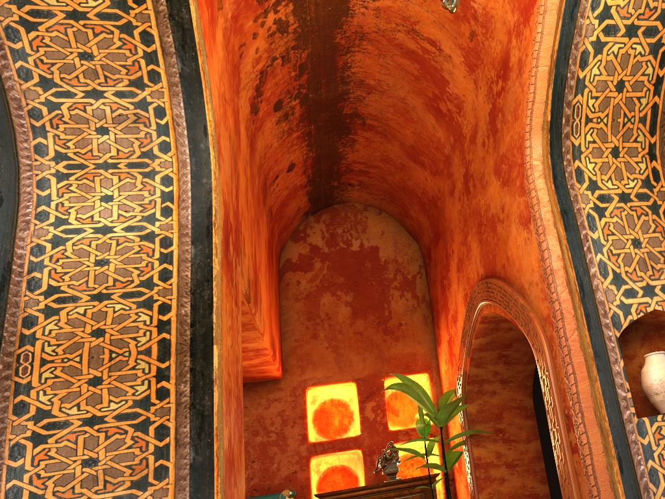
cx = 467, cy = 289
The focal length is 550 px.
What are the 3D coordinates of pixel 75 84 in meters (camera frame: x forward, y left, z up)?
(2.99, 2.13, 1.11)

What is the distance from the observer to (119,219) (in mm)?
3071

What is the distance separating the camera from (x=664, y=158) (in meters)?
4.04

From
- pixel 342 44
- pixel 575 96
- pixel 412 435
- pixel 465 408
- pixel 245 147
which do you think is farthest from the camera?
pixel 412 435

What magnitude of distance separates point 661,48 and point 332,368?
5.43 m

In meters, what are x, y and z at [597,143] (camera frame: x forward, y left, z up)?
(3.90, -0.91, 1.03)

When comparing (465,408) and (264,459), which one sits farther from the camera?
(264,459)

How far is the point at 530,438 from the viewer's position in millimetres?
6355

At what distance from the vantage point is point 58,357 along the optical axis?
278cm

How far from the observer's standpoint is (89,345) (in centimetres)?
283

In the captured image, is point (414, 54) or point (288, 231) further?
point (288, 231)

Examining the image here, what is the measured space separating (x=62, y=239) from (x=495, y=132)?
3.13 metres

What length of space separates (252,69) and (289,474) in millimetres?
4686

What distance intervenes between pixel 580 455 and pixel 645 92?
99.2 inches

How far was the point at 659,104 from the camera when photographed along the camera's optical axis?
13.0ft

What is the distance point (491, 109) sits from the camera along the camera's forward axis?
4719 millimetres

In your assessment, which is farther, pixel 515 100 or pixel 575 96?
pixel 515 100

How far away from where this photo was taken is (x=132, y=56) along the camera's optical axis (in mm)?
3004

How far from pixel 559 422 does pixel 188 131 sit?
295cm

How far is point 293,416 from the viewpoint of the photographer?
278 inches

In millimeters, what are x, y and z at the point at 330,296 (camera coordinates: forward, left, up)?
(7682, 1882, -103)

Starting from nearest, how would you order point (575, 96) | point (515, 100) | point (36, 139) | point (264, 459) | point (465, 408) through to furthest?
point (36, 139) < point (575, 96) < point (515, 100) < point (465, 408) < point (264, 459)

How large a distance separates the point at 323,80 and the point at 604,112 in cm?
310
